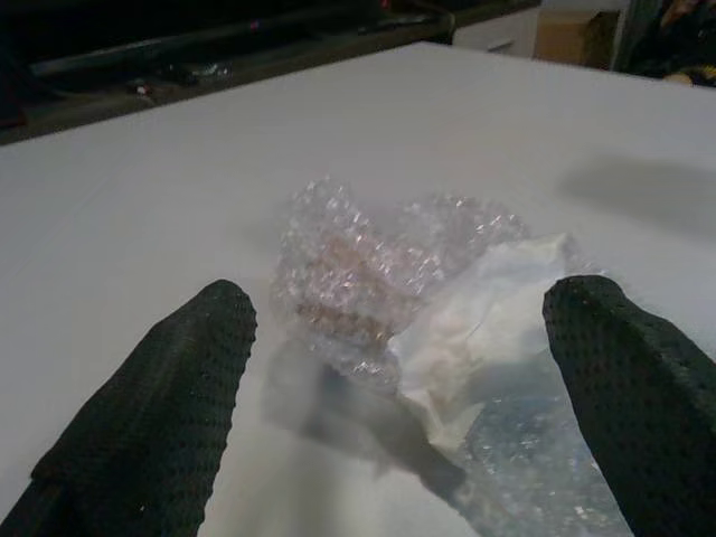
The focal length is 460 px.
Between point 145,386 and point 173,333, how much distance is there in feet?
0.040

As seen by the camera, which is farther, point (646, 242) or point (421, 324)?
point (646, 242)

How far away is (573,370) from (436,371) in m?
0.064

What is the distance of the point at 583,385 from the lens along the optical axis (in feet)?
0.278

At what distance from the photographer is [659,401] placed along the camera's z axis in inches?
2.53

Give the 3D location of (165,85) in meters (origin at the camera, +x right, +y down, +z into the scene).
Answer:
(-0.432, -0.406, 1.004)

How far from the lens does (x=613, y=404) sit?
7.5cm

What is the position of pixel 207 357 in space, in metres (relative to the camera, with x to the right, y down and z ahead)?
(-0.025, 0.015, 0.075)

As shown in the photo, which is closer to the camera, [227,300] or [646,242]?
[227,300]

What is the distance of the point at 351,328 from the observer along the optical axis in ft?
0.612

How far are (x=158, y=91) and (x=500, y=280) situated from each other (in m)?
1.041

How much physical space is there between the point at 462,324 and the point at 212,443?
0.307ft

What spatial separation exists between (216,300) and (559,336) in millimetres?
71

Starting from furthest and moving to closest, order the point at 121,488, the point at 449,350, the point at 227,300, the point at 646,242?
the point at 646,242 > the point at 449,350 > the point at 227,300 > the point at 121,488

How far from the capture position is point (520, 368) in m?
0.141

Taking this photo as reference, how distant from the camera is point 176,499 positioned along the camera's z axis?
0.064m

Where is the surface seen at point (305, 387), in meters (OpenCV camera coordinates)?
(-0.024, 0.054, 0.205)

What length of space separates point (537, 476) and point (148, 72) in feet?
3.809

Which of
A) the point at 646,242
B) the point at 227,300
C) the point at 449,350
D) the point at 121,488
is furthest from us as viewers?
the point at 646,242

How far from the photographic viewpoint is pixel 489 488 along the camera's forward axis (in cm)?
15.7

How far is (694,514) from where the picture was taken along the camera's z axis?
2.34 inches

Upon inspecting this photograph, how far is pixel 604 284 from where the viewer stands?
3.52 inches

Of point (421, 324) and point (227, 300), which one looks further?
point (421, 324)
